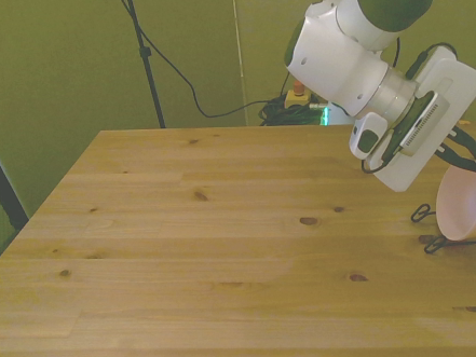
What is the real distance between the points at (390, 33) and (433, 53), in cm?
6.8
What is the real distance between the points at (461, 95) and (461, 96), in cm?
0.1
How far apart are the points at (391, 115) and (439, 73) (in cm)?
8.7
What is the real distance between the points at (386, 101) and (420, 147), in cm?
8.9
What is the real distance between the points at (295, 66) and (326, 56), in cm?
4.4
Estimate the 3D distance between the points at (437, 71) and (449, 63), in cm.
1.8
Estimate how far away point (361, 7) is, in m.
0.54
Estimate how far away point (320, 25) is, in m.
0.56
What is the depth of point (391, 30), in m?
0.55
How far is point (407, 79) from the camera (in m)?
0.57
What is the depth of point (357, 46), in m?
0.56
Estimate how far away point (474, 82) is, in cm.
56.7
